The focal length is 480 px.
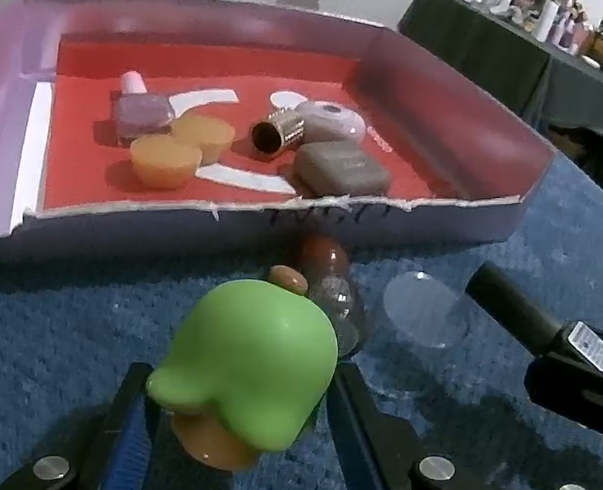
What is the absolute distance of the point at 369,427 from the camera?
3.64 inches

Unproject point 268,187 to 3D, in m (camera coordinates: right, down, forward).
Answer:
(-0.018, -0.032, 0.265)

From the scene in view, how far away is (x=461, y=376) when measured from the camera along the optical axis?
197 mm

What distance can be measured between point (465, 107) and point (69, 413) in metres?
0.32

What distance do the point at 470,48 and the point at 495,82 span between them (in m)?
0.17

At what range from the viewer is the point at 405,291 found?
18.1cm

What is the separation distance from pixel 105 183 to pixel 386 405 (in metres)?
0.17

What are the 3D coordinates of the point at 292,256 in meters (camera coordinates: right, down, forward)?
(-0.004, 0.005, 0.222)

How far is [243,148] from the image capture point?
0.30 metres

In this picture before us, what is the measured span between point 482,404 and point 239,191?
163mm

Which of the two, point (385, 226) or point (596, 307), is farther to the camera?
point (596, 307)

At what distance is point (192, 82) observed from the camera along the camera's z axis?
348 mm

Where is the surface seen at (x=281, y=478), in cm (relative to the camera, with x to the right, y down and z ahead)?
(-0.5, 7.6, 14.2)

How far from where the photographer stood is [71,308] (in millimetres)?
168

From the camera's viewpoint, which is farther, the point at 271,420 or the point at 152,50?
the point at 152,50

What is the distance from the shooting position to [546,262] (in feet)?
0.97

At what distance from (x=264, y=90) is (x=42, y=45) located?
178 mm

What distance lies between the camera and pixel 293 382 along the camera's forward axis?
0.331 ft

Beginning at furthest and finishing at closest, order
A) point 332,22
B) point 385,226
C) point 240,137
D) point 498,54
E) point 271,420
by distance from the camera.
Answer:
point 498,54 > point 332,22 > point 240,137 > point 385,226 > point 271,420

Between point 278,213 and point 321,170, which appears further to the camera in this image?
point 321,170

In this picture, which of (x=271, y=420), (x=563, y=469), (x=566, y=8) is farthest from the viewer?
(x=566, y=8)

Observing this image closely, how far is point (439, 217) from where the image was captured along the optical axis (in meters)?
0.24

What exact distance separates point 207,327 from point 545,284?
24.5 centimetres
